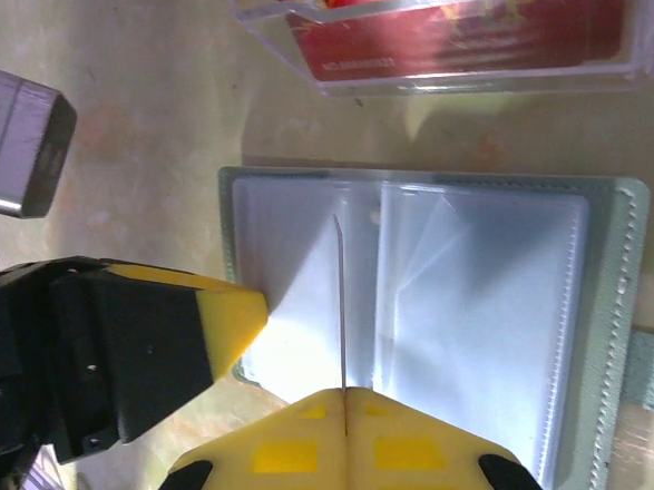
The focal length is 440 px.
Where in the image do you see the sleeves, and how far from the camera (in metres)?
(479,307), 0.134 metres

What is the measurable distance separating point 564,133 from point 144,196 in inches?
8.47

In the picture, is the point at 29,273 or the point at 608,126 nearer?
the point at 608,126

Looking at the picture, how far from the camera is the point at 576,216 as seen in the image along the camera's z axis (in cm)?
11.4

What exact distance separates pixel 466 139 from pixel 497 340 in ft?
0.208

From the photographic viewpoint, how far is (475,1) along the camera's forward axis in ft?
0.337

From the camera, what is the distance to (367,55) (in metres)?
0.133

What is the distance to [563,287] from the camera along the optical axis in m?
0.119

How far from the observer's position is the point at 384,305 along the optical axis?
0.505 feet

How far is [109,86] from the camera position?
0.253 metres

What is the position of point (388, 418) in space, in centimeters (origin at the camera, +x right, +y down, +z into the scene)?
(1.1, 3.1, 7.6)

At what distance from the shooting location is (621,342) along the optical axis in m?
0.114

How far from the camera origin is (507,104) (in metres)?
0.127

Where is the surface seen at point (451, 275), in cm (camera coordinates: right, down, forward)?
(4.0, 1.0, 13.7)

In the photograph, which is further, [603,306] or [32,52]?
[32,52]

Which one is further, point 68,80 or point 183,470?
point 68,80

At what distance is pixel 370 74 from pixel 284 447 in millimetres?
114
